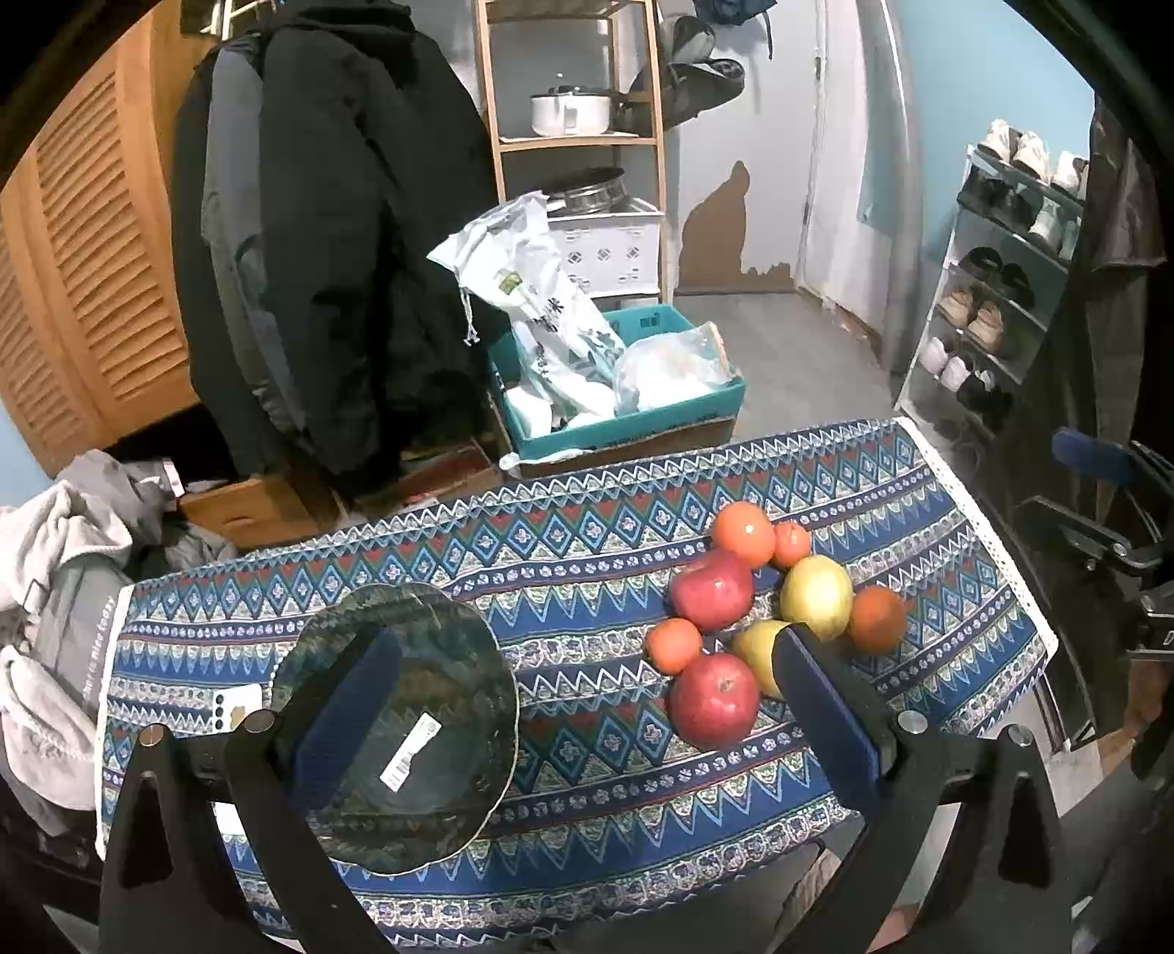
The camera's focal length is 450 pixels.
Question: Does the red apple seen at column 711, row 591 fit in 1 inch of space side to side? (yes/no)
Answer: no

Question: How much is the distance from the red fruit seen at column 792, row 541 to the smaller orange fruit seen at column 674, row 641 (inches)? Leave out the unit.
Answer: 6.3

